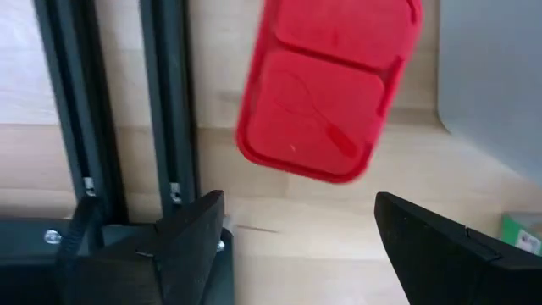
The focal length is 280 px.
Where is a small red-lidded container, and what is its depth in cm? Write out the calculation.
Location: (335, 43)
Endpoints: (252, 62), (393, 95)
Size in the image = √((393 − 252)² + (95 − 62)²) = 145 px
Actual size ≈ 4.6 cm
Distance from the camera = focal length × actual size / size in the image = 280 × 4.6 / 145 = 8.9 cm
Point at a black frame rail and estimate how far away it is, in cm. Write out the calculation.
Location: (164, 13)
Endpoints: (150, 108), (192, 105)
Size in the image = √((192 − 150)² + (108 − 105)²) = 42 px
Actual size ≈ 2.3 cm
Distance from the camera = focal length × actual size / size in the image = 280 × 2.3 / 42 = 15.3 cm
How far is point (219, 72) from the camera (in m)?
0.165
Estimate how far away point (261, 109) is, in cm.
9.0
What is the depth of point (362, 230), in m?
0.192
